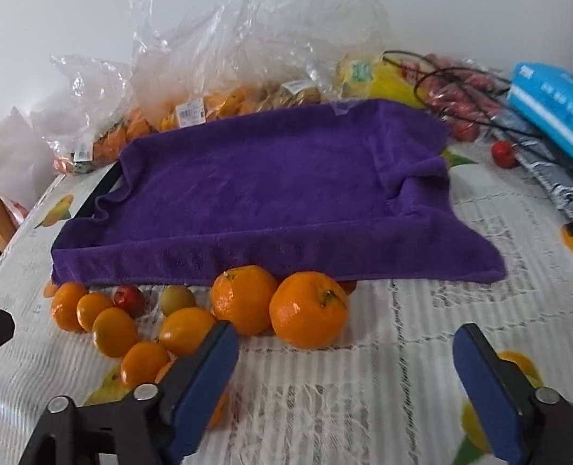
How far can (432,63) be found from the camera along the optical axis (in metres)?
0.391

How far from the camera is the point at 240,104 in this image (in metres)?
0.427

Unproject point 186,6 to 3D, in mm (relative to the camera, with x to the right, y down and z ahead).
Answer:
(-124, -248, 296)

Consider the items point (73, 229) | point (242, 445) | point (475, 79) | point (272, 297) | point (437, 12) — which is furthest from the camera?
point (437, 12)

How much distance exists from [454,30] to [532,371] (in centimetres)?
49.7

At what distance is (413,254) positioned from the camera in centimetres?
19.7

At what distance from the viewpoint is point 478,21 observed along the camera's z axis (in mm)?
379

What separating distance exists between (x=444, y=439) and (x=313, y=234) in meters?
0.141

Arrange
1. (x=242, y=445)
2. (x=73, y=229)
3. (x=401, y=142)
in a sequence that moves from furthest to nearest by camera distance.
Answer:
(x=73, y=229) → (x=401, y=142) → (x=242, y=445)

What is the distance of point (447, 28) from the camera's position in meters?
0.401

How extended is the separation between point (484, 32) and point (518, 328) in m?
0.480

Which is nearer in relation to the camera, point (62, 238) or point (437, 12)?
point (62, 238)

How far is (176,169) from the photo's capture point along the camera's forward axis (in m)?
0.381

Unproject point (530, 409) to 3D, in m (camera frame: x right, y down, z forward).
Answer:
(0.056, 0.043, 0.055)

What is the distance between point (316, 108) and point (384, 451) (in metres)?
0.330

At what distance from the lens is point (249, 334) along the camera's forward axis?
0.194 metres

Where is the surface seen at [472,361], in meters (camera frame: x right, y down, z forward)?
(0.056, 0.041, 0.085)

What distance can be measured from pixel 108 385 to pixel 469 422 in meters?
0.231

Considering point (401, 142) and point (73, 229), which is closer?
point (401, 142)

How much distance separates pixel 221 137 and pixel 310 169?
133mm

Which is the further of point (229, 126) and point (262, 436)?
point (229, 126)

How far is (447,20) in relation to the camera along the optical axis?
393 millimetres

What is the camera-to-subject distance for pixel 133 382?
0.168 m
